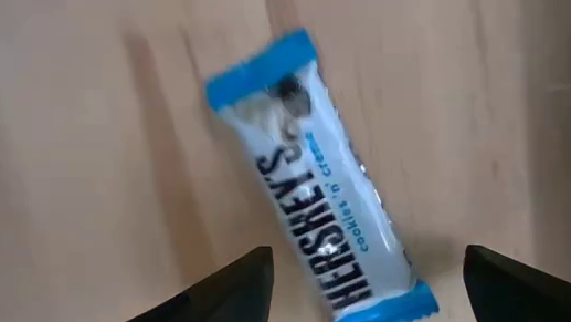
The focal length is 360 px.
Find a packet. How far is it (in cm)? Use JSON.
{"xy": [267, 95], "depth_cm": 10.1}
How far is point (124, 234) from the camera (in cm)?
11.8
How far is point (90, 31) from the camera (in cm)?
10.7
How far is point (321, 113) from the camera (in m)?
0.100
